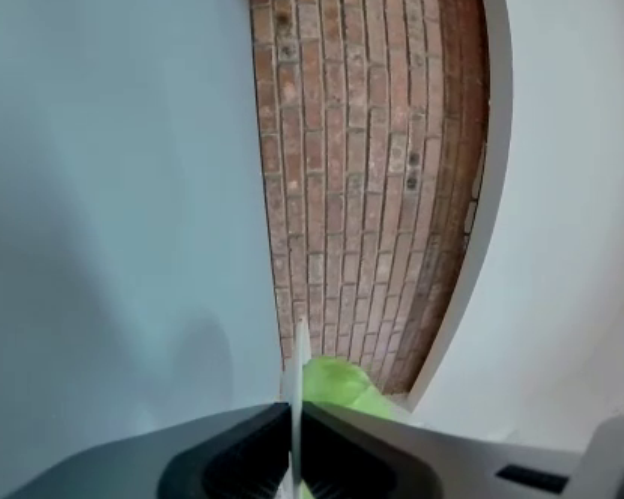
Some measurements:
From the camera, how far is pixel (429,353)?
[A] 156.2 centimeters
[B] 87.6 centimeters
[B] 87.6 centimeters
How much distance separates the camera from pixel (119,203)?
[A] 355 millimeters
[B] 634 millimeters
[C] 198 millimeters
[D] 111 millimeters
[D] 111 millimeters
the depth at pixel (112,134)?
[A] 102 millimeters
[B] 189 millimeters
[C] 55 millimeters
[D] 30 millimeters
[A] 102 millimeters
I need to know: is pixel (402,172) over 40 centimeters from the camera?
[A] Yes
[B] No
[A] Yes
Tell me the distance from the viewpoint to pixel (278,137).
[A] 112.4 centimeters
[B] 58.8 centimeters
[B] 58.8 centimeters
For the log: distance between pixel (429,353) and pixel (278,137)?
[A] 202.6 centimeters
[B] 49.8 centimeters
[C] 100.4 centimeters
[C] 100.4 centimeters
